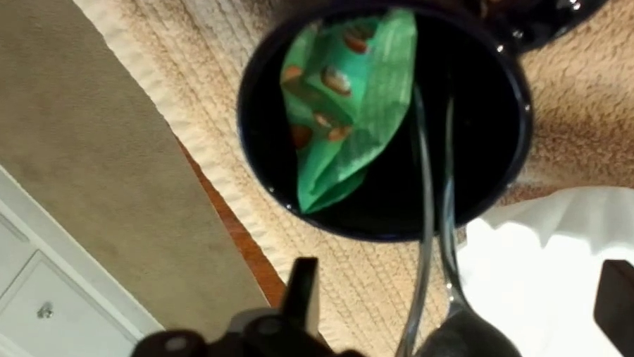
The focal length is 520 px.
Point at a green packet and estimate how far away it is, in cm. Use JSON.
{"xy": [356, 99], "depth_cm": 14.9}
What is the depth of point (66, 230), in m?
1.550
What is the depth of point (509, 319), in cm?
26.6
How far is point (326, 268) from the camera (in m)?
0.329
